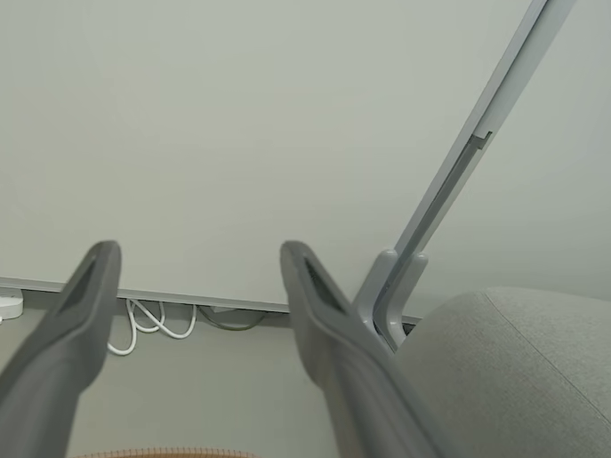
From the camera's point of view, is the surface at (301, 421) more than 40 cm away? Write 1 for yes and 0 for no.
1
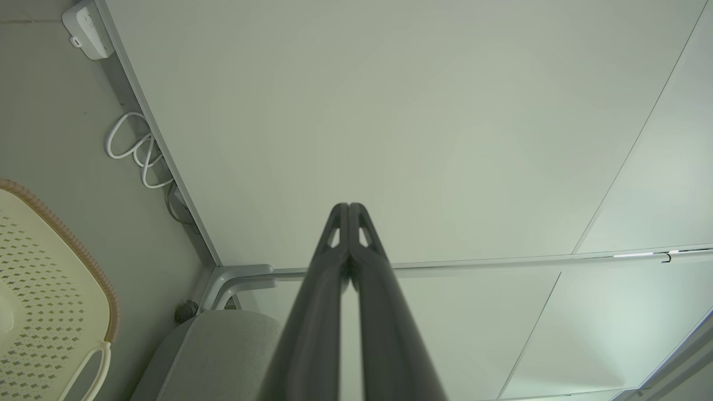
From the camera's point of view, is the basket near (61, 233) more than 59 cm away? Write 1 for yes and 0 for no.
0
